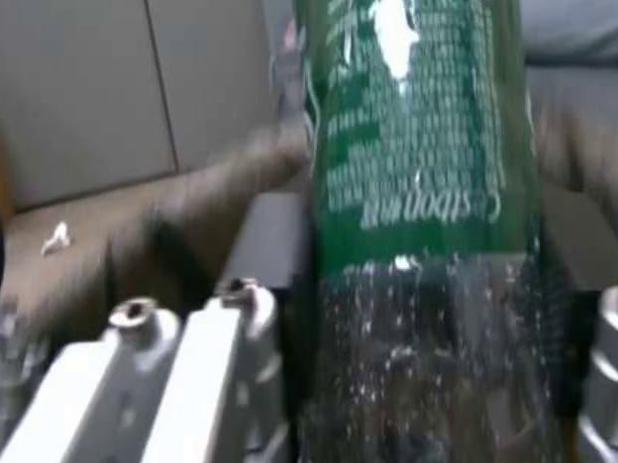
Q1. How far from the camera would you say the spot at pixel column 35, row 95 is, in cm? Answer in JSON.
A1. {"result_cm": 165.3}

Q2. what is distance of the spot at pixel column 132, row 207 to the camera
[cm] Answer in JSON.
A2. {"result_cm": 166.2}

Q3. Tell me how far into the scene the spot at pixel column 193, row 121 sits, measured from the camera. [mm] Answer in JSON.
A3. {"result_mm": 1849}

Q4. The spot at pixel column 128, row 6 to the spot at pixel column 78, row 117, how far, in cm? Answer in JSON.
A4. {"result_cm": 32.6}

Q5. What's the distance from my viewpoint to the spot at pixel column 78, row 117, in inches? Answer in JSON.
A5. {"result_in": 67.5}

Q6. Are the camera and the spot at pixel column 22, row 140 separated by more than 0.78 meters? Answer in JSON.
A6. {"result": true}

